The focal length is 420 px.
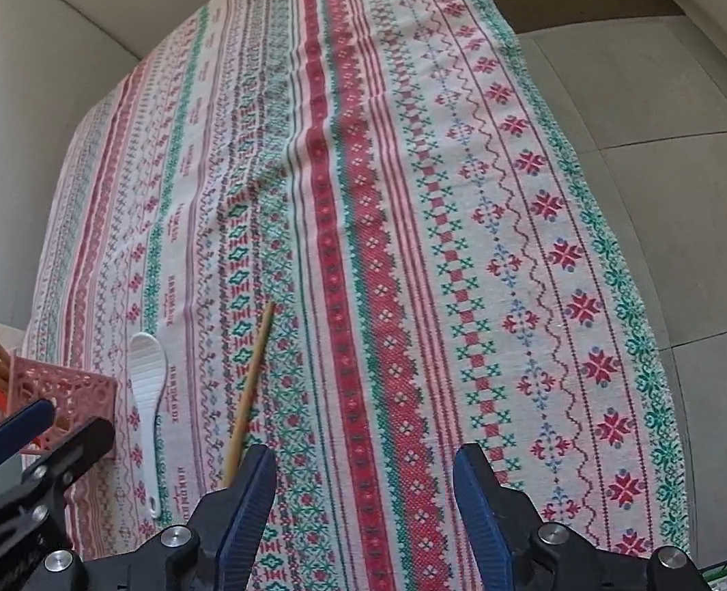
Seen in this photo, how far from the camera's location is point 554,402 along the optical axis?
172 millimetres

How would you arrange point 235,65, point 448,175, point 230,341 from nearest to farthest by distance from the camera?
point 448,175 → point 230,341 → point 235,65

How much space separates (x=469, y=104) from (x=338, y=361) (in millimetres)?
174

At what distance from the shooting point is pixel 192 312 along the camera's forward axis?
28.0 cm

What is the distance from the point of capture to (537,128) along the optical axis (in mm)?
216

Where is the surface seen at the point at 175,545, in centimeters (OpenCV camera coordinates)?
(-3.8, 4.8, 6.6)

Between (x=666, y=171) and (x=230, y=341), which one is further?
(x=666, y=171)

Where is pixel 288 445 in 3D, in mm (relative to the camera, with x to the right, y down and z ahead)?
(-42, 82, 220)

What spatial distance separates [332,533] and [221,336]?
143 millimetres

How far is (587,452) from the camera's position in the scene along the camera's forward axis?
0.520 ft

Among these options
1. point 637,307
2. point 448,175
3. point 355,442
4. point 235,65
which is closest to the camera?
point 637,307

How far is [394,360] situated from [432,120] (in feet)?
0.491

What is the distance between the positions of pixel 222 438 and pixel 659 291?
0.507 m

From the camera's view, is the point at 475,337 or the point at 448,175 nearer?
the point at 475,337

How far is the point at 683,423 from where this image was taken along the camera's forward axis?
0.372m

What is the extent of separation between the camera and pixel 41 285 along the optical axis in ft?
1.401

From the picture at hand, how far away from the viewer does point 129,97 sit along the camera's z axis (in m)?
0.482

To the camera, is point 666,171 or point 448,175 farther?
point 666,171

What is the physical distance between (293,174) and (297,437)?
17.3 cm

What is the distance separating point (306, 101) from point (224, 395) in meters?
0.229

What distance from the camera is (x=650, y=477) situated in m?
0.141

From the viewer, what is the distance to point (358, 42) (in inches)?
11.84

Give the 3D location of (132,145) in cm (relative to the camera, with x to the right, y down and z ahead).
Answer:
(-26.9, -18.5, 41.9)
